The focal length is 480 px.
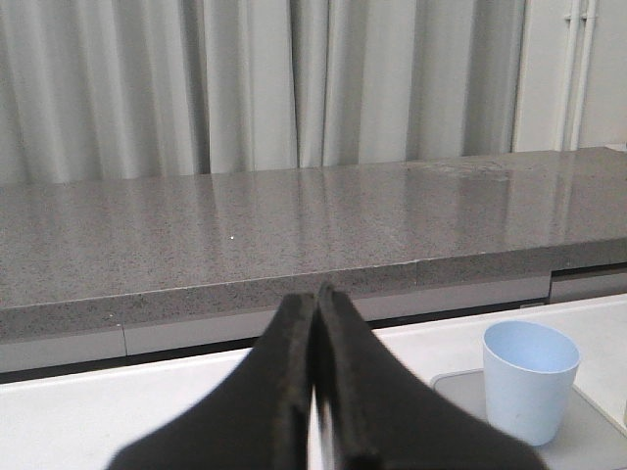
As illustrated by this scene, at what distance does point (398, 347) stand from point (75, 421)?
0.37 m

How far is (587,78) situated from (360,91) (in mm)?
612

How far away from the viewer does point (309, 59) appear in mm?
1118

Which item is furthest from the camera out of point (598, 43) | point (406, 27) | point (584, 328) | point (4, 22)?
point (598, 43)

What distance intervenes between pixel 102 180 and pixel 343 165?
57.1 cm

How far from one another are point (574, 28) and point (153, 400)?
128.4cm

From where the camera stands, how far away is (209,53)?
3.498ft

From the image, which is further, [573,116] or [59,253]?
[573,116]

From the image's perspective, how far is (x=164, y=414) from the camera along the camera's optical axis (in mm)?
503

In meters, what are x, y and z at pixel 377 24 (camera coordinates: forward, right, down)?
(1.164, 0.153, -0.454)

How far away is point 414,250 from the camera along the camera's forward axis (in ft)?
2.17

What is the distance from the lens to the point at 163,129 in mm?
1125

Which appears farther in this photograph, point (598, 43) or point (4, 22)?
point (598, 43)

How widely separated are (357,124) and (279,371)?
47.02 inches

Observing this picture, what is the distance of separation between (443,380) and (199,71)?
34.66 inches

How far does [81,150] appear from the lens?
109.7 cm

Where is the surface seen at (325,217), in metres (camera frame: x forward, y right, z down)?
(0.804, 0.019, 0.008)

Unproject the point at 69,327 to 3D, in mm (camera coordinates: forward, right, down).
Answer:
(556, -282, 131)

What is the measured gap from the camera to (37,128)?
1061 mm

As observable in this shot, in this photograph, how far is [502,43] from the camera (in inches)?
48.65

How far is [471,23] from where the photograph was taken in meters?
1.18

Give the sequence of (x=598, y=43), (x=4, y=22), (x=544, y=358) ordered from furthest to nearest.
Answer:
1. (x=598, y=43)
2. (x=4, y=22)
3. (x=544, y=358)

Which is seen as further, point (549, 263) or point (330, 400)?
point (549, 263)
